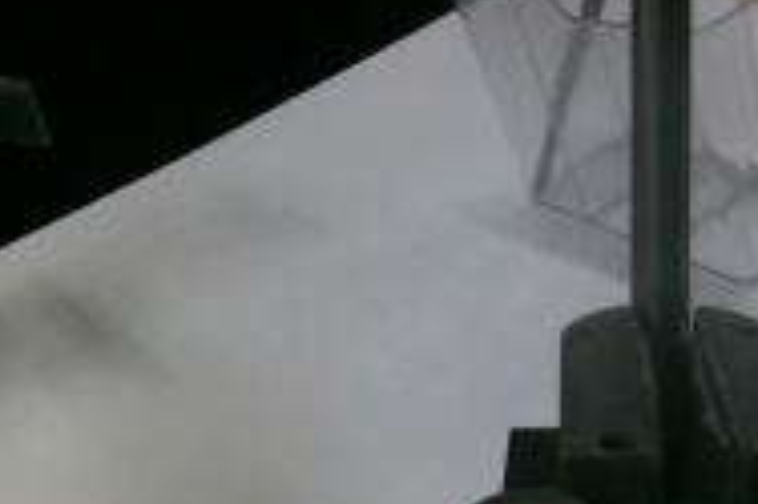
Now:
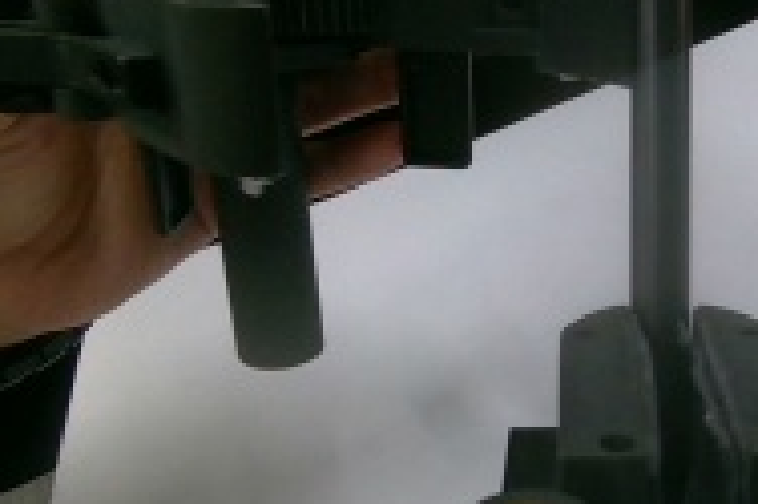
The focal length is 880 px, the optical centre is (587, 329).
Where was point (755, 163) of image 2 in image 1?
[423, 148]
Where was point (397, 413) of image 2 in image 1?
[96, 414]
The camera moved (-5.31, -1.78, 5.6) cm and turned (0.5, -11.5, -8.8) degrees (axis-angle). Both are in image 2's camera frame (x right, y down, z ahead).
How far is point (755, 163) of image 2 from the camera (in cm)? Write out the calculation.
Same point in image 1: (423, 148)
Lens distortion: small
Without the rotation = (423, 148) rotated by (-0.5, 11.5, 8.8) degrees = (629, 149)
Shift in x = 629 - 755 = -126 px
Pixels from centre = 629 - 587 = 42 px
Depth = (focal length * move right - pixels from centre * move ahead) / shift = (880 * (-5.31) - 42 * 5.6) / (-126) = (-4672.8 - 235.2) / (-126) = -4908 / (-126) = 39.0 cm
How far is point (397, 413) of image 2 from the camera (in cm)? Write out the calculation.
Same point in image 1: (96, 414)
Lens distortion: small
Without the rotation = (96, 414) rotated by (-0.5, 11.5, 8.8) degrees = (299, 357)
Shift in x = 299 - 397 = -98 px
Pixels from centre = 299 - 587 = -288 px
Depth = (focal length * move right - pixels from centre * move ahead) / shift = (880 * (-5.31) - (-288) * 5.6) / (-98) = (-4672.8 - (-1612.8)) / (-98) = -3060 / (-98) = 31.2 cm
